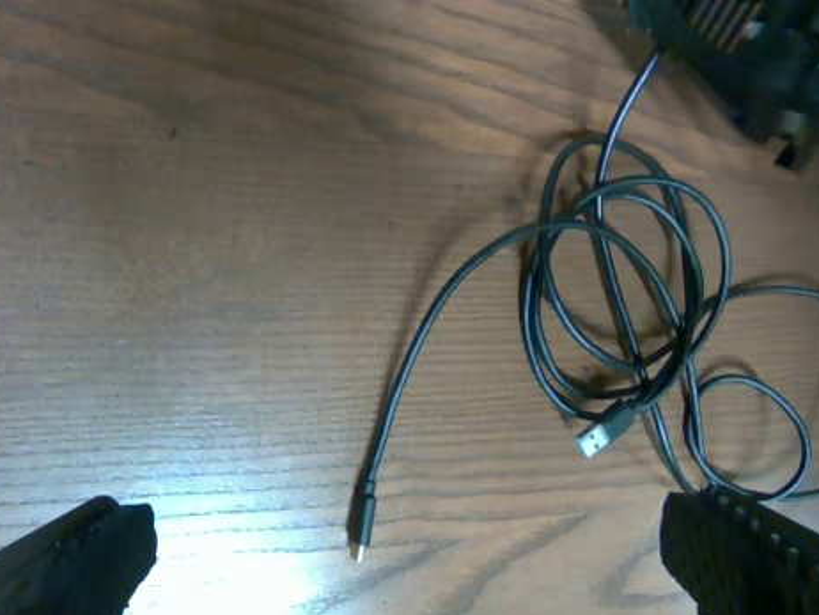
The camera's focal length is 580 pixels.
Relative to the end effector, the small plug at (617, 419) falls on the right.
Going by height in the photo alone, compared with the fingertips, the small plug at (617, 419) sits higher.
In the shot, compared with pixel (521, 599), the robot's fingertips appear higher.
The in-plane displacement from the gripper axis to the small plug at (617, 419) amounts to 10.7 cm right and 10.1 cm down.
